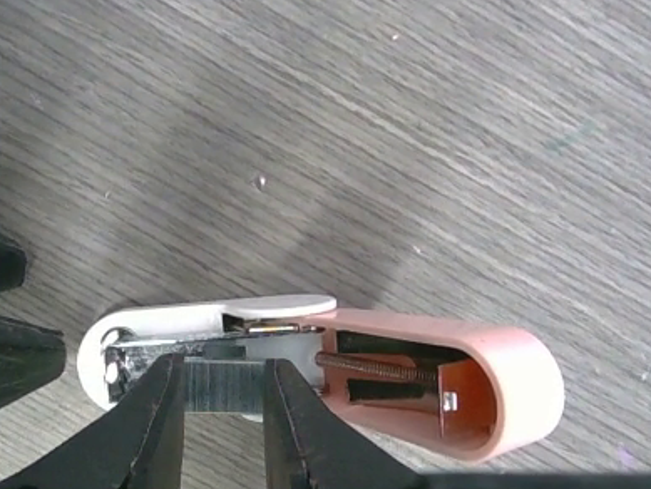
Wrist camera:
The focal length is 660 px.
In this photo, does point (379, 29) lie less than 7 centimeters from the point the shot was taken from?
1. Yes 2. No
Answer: 2.
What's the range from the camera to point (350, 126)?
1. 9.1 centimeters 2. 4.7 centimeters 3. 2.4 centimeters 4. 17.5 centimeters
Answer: 4.
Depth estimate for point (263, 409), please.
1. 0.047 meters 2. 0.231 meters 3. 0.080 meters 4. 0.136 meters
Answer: 4.
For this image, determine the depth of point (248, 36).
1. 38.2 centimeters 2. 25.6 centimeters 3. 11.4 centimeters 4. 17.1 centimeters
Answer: 4.
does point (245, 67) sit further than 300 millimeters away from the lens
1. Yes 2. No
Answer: 2.
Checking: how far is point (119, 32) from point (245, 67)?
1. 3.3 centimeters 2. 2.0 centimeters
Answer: 1.
